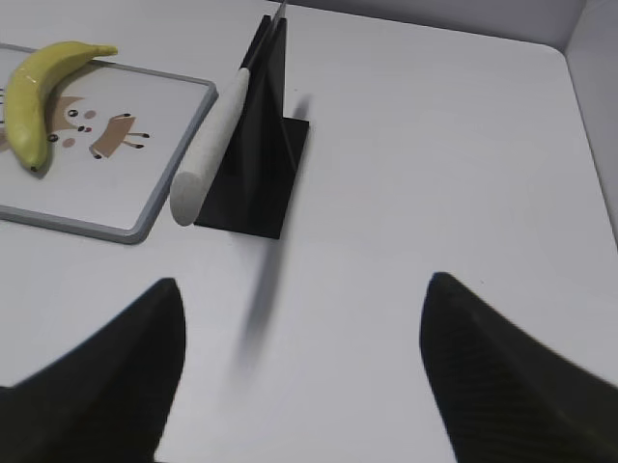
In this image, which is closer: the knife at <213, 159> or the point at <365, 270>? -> knife at <213, 159>
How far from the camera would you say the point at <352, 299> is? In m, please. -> 0.394
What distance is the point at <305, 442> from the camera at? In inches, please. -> 12.8
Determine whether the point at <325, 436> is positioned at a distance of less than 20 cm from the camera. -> no
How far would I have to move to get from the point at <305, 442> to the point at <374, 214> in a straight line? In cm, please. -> 20.9
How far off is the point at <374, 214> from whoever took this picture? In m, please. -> 0.450
